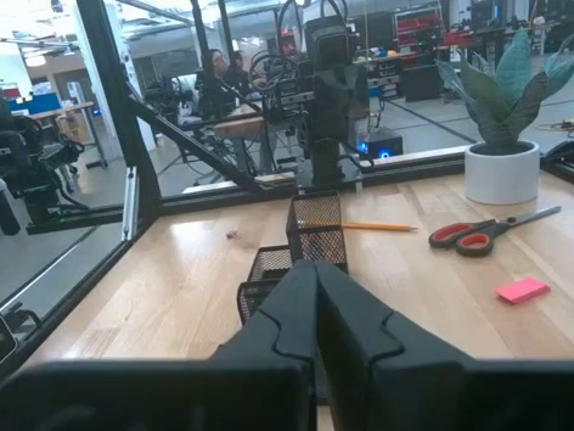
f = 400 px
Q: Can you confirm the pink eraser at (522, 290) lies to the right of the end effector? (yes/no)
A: Yes
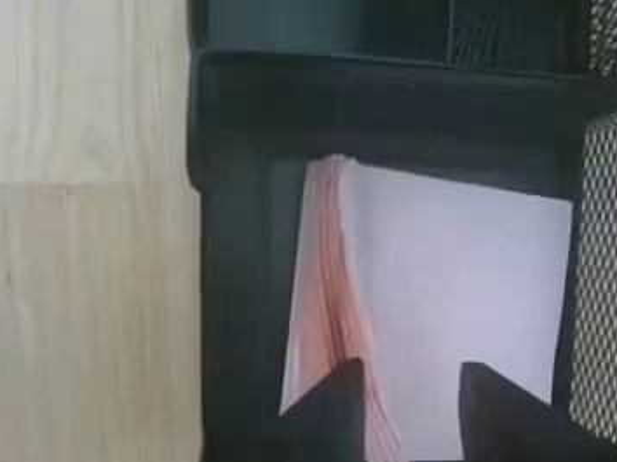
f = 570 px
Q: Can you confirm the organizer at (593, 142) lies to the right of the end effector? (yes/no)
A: Yes
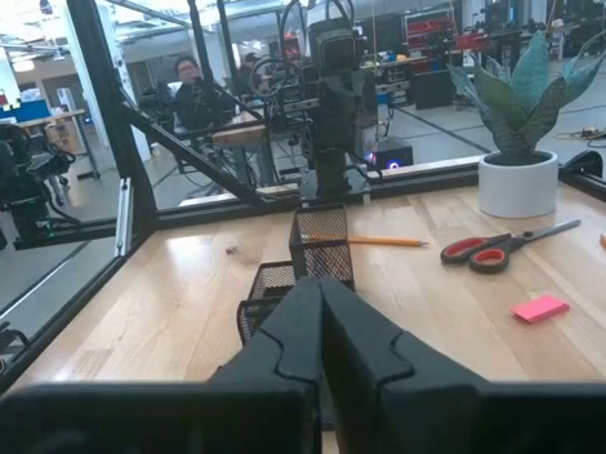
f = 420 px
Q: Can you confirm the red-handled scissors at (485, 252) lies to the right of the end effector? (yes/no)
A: Yes
